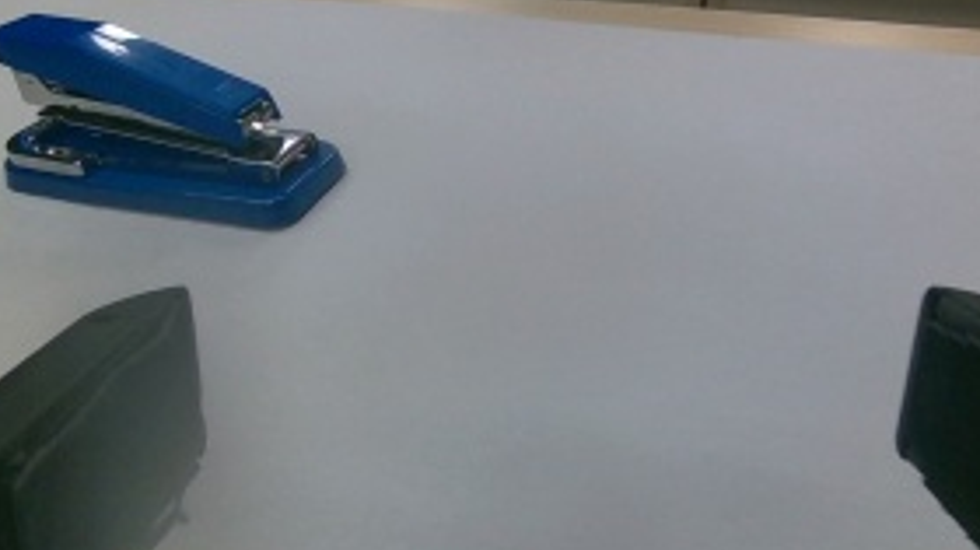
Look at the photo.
Q: Determine the physical width of the blue stapler. Measure in mm.
A: Approximately 57 mm.
